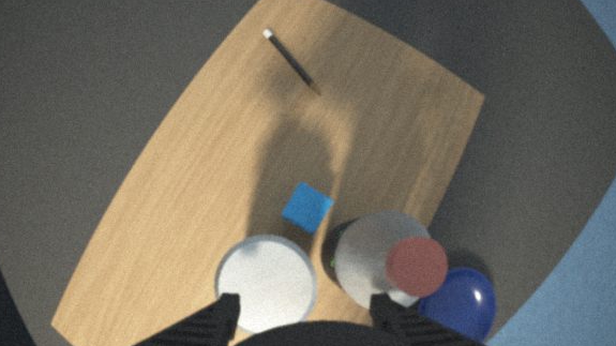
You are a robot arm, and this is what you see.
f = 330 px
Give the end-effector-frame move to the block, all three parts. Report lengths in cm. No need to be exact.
right: 1; up: 2; forward: 13
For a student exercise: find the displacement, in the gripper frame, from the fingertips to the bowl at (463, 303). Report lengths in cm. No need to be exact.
right: 18; down: 9; forward: 13
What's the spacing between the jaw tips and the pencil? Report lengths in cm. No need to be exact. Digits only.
27
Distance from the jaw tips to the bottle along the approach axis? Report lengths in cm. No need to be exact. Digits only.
2
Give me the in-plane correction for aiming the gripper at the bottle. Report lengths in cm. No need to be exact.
right: 4; up: 2
